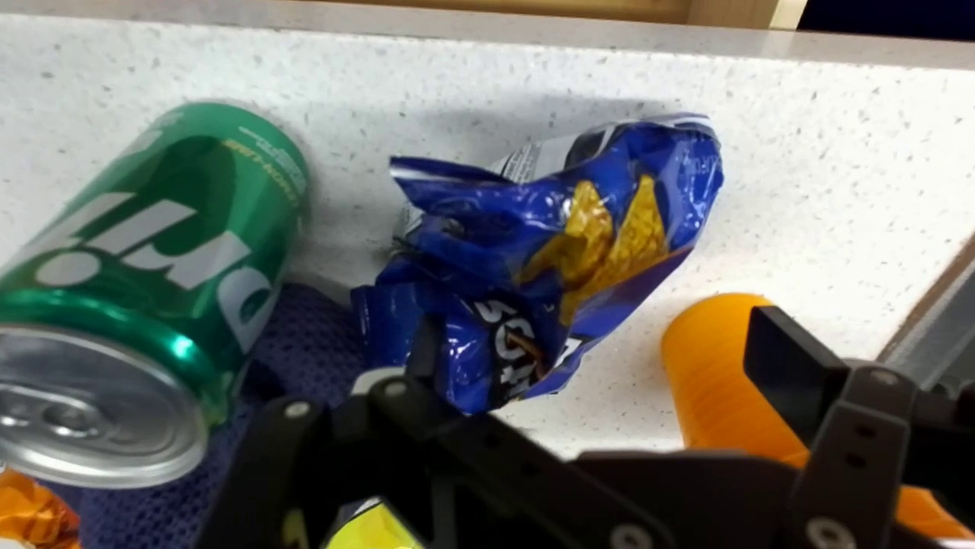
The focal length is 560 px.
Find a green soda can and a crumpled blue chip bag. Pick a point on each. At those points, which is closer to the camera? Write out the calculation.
Green soda can: pixel (167, 229), depth ≈ 13.2 cm
Crumpled blue chip bag: pixel (534, 243), depth ≈ 16.1 cm
Compare the depths: 13.2 < 16.1
Closer: green soda can
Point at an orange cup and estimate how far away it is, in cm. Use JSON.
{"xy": [709, 350], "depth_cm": 23.6}
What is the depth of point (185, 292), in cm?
12.4
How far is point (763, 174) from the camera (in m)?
0.218
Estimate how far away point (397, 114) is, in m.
0.191
